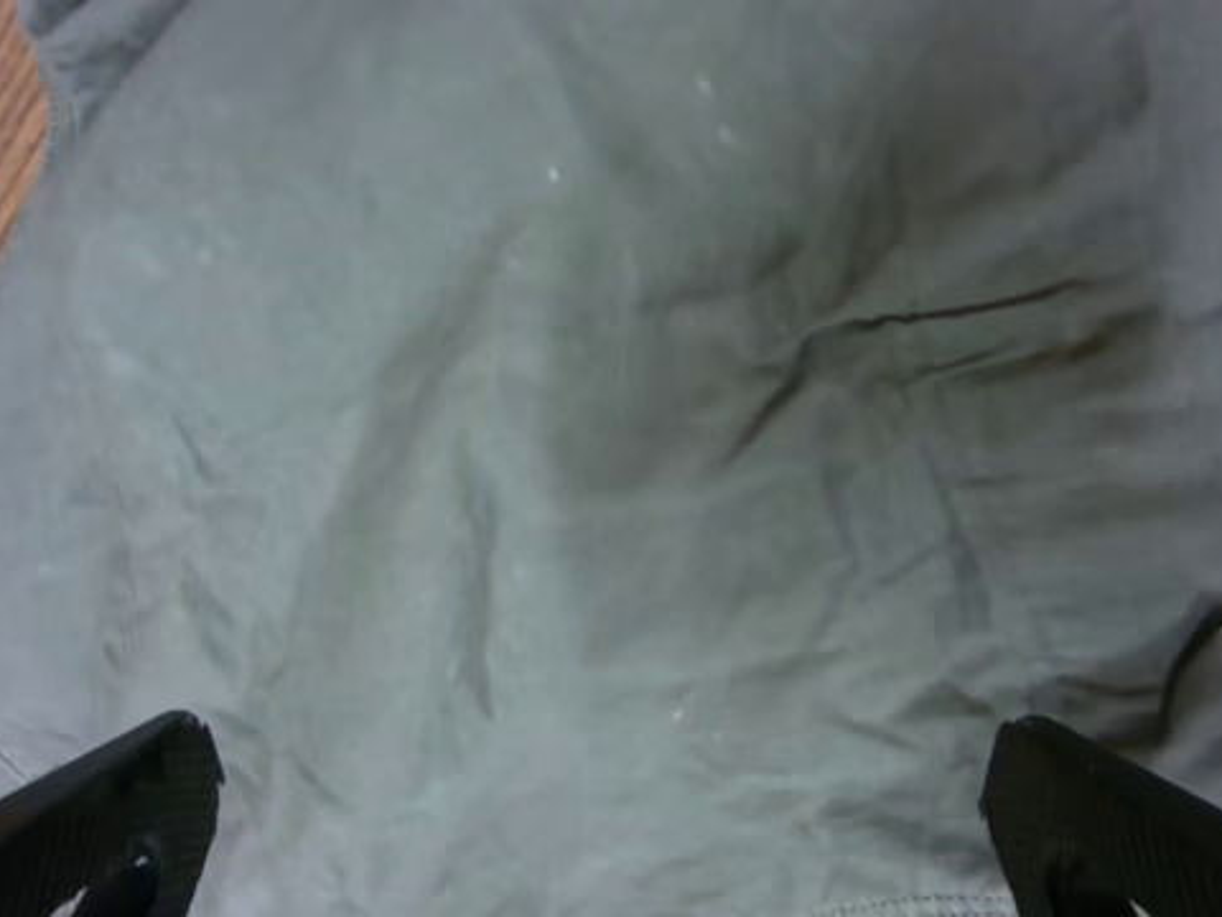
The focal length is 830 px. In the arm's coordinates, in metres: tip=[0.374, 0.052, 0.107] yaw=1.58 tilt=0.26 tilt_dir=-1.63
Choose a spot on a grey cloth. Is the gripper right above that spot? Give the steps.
Grey cloth: at (617, 408)
Spot straight below the gripper: (727, 415)
Gap right in the picture ≈ -0.027 m
Gap up in the picture ≈ -0.002 m
Picture right, in the arm's axes = (cos(yaw), sin(yaw)) = (cos(1.58), sin(1.58)) = (-0.009, 1.000)
Picture up, in the arm's axes = (-sin(yaw), cos(yaw)) = (-1.000, -0.009)
Move = gap right · picture right + gap up · picture up = -0.027 · (-0.009, 1.000) + (-0.002) · (-1.000, -0.009) = (0.002, -0.027) m
Target = tip + move = (0.374, 0.052) + (0.002, -0.027) = (0.376, 0.025) m
Length of the move = √(0.002² + (-0.027)²) = 0.027 m
Lined up (within 0.02 m)? 0.027 ≥ 0.02, so no
